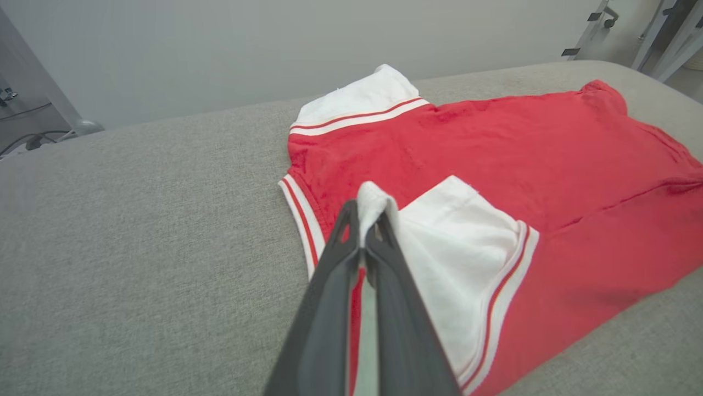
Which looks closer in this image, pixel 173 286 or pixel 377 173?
pixel 173 286

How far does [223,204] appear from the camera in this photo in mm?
215

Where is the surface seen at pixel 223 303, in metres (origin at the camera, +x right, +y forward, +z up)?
(-0.081, 0.166, -0.073)

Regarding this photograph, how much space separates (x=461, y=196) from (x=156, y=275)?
0.667 ft

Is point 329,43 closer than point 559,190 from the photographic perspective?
No

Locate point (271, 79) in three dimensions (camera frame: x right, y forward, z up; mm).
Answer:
(-159, 532, 215)

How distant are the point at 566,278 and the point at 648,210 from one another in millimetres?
130

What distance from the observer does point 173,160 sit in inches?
9.85

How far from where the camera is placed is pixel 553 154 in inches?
10.64

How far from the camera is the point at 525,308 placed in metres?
0.17

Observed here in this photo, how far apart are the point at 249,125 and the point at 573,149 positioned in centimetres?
35.2

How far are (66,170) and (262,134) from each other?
18.8 cm

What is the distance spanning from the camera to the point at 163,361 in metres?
0.14

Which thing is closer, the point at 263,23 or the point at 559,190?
the point at 559,190

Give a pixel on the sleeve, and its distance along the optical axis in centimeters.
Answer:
(456, 237), 14.3 centimeters

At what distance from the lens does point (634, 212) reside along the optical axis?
223 mm

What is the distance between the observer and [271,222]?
20.6cm

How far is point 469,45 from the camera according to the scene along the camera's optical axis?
61.2cm
